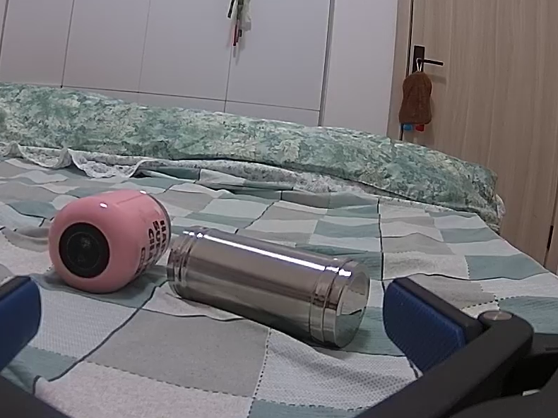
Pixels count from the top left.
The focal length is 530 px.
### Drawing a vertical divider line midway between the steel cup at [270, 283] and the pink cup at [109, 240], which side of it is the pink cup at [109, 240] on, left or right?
left

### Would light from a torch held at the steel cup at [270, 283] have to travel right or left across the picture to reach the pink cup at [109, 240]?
left

